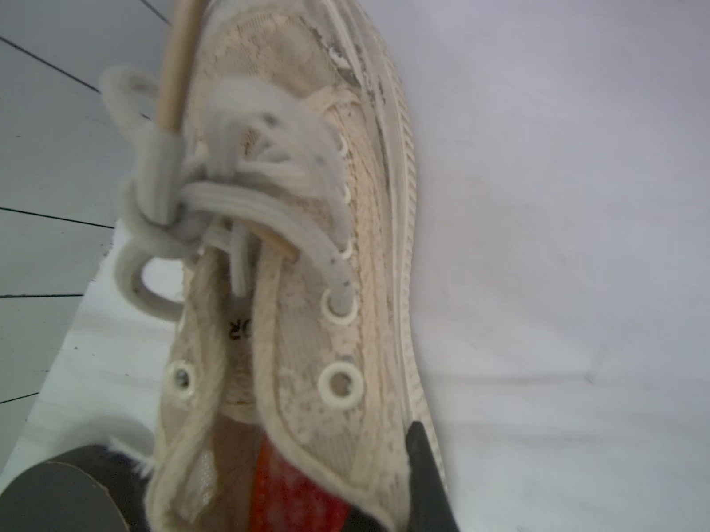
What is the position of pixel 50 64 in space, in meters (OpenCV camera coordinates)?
(-0.163, -0.102, 0.183)

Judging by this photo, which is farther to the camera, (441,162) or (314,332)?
(441,162)

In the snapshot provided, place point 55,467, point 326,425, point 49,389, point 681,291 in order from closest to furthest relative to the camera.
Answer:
point 326,425, point 681,291, point 55,467, point 49,389

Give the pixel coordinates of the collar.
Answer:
(336, 479)

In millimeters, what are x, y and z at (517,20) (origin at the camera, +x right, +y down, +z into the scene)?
(71, -100, 122)

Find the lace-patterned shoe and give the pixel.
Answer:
(322, 276)

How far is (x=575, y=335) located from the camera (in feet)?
0.357

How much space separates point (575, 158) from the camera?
0.112 metres

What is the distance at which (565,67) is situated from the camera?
0.115 m

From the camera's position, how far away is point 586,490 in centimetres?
10.5

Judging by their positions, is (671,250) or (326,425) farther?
(671,250)

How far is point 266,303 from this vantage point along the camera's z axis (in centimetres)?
6.8

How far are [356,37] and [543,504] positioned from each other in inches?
7.14

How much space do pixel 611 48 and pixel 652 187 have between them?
56mm

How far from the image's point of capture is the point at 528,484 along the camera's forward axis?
112 millimetres

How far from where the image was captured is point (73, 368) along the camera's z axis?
19.3 cm

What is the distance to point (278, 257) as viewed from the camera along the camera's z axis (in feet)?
0.230

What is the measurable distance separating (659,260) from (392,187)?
105 mm
